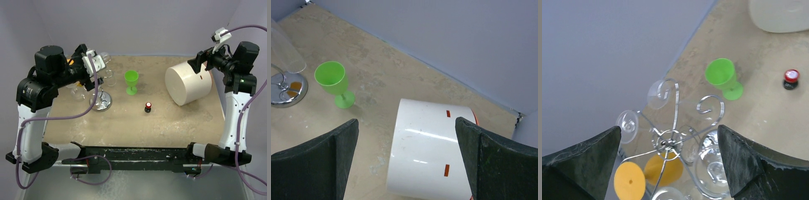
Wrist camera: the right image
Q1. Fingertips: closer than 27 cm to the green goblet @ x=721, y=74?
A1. nope

